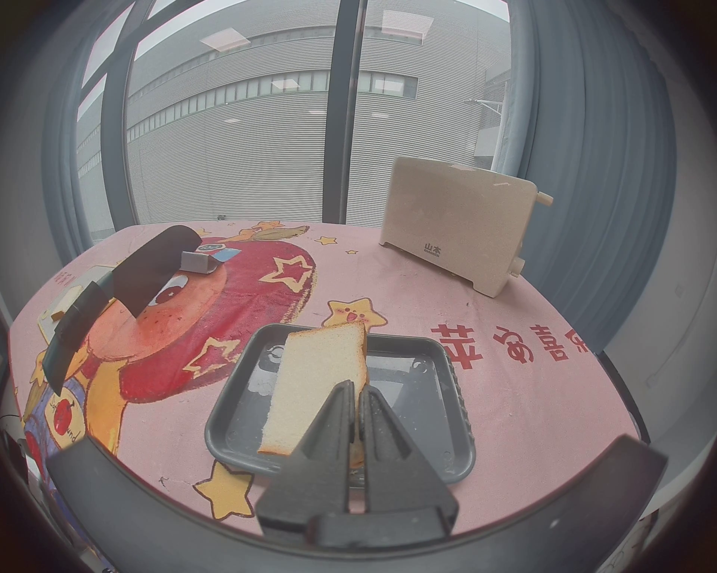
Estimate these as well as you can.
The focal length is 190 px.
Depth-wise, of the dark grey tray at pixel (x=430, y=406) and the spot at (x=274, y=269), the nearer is the dark grey tray at pixel (x=430, y=406).
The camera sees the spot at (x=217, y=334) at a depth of 0.153 meters.
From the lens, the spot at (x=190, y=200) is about 0.781 meters away.
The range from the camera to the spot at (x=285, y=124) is 0.614 meters.
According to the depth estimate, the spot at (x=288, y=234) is 0.367 meters from the camera.
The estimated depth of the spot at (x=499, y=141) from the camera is 0.486 meters.
